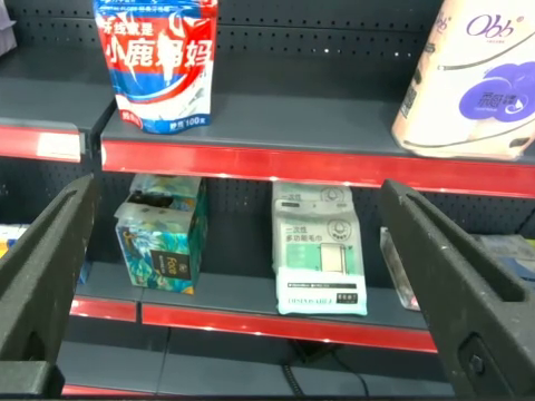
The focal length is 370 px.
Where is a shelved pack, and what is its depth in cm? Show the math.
Location: (158, 32)
Endpoints: (108, 66), (212, 66)
Size in pixels = 212 - 108 = 104 px
True size ≈ 12.8 cm
Distance = focal length · true size / size in pixels = 370 · 12.8 / 104 = 45.5 cm
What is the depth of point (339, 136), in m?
0.47
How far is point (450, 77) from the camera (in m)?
0.39
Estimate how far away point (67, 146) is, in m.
0.46
